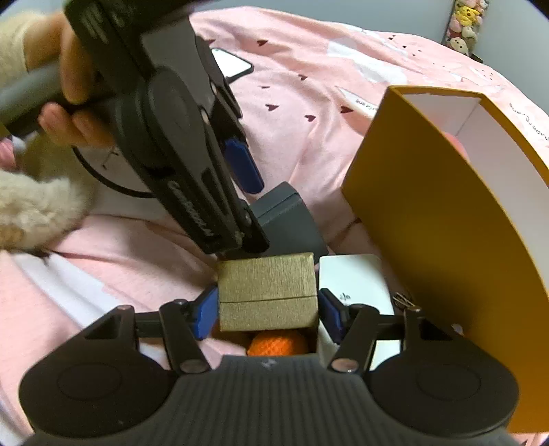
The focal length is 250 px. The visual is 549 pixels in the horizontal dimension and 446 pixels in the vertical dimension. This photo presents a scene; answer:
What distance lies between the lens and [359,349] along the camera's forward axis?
0.07 metres

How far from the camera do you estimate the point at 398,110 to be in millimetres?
143

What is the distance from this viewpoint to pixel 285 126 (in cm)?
23.6

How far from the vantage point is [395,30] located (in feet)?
4.16

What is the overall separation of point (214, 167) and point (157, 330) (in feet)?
0.27

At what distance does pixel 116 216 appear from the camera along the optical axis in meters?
0.15

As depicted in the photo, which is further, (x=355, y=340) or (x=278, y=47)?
(x=278, y=47)

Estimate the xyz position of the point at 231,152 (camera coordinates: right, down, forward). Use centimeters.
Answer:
(-2.9, -6.0, 18.8)

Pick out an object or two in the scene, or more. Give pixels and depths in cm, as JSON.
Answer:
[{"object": "gold box", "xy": [268, 292], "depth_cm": 12.8}, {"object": "orange container", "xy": [429, 213], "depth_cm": 15.3}]

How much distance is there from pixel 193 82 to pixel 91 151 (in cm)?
11.7

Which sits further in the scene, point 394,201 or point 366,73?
point 366,73

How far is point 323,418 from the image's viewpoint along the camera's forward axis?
1.57 inches

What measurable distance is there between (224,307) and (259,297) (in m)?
0.02

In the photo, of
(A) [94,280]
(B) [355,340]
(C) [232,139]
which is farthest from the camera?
(C) [232,139]

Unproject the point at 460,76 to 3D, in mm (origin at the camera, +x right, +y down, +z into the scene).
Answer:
(512, -417, 448)

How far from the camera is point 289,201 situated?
0.19m

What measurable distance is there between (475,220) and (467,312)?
2.79 inches

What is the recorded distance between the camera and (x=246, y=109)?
22.3 centimetres
